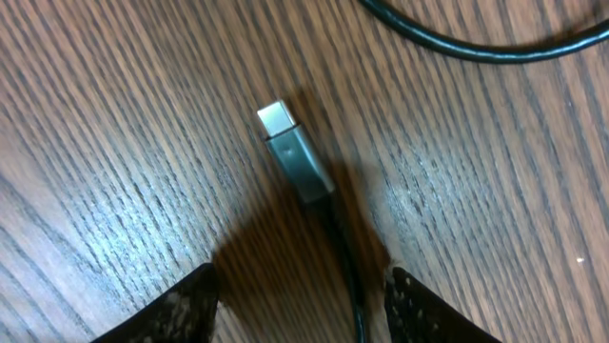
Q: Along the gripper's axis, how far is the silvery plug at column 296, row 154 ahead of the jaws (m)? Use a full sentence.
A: Along the tool axis, the silvery plug at column 296, row 154 sits beyond the tool tip by 0.008m.
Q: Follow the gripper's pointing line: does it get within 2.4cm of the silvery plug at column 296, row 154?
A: No
